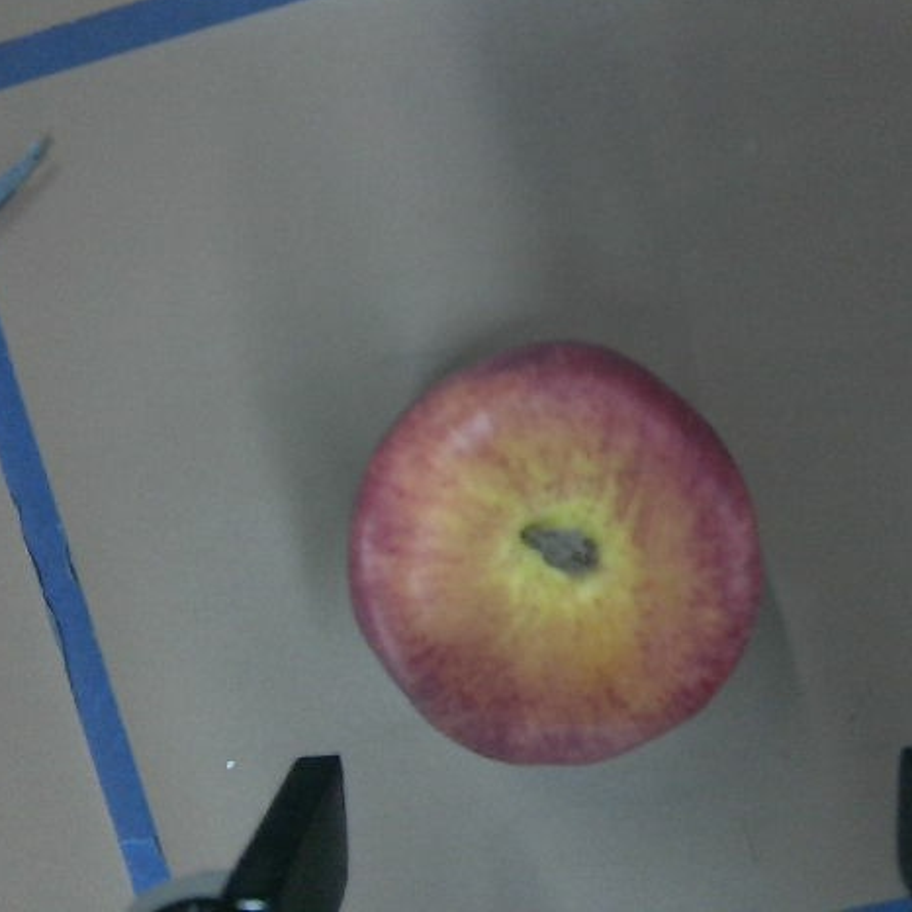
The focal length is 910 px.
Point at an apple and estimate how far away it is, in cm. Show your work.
Position in the image: (554, 568)
Edge pixels: (460, 371), (644, 740)
Size in pixels = sqrt((644 - 460)^2 + (740 - 371)^2) = 412 px
Actual size: about 6.7 cm
Depth = focal length * actual size / size in pixels = 910 * 6.7 / 412 = 14.8 cm
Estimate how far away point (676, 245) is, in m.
0.198
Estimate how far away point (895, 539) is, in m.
0.202
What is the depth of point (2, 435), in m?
0.208
